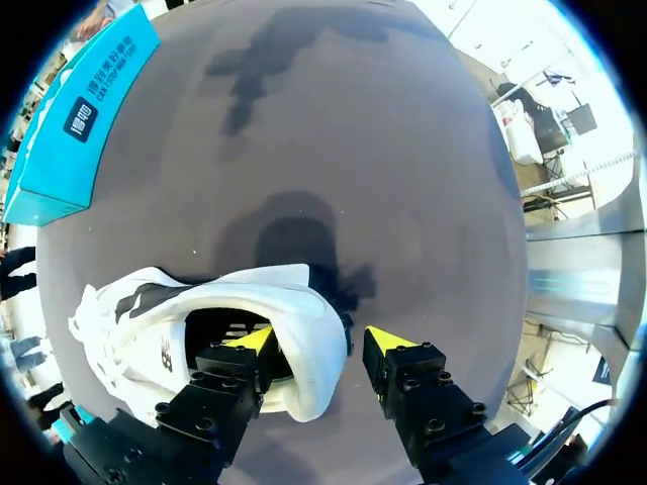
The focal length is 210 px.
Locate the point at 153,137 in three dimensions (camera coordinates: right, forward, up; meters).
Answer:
(-0.203, 0.170, 0.131)

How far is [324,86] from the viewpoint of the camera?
19.7cm

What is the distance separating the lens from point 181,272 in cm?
17.1

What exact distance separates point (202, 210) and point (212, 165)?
4.7 cm

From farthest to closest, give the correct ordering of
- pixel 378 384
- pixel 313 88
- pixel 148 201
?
pixel 313 88, pixel 148 201, pixel 378 384

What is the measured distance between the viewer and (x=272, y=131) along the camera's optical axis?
7.39 inches

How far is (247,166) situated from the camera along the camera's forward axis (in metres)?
0.18

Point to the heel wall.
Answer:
(315, 345)

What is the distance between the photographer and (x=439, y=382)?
6.2 cm

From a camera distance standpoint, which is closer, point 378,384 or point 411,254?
point 378,384

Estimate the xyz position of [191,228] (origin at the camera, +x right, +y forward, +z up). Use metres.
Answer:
(-0.123, 0.174, 0.017)

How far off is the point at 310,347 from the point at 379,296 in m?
0.13

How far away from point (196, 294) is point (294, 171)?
0.14m

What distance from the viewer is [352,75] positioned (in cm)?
20.3

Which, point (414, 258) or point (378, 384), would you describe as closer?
point (378, 384)

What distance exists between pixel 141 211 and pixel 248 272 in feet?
0.48

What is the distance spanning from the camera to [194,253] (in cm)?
17.4

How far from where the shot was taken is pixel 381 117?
8.00 inches
